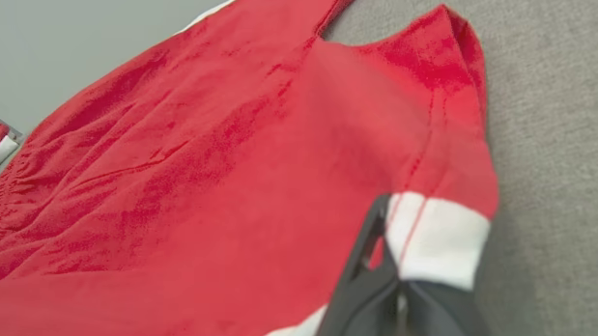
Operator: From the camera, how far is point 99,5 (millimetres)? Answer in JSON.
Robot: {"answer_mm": 889}
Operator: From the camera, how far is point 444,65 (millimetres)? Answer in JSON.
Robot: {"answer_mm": 175}
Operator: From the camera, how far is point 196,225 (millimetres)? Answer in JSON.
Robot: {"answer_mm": 220}
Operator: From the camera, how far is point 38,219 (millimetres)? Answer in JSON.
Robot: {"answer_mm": 296}
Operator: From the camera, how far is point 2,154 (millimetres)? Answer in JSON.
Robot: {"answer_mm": 609}
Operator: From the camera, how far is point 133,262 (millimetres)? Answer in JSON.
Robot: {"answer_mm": 223}
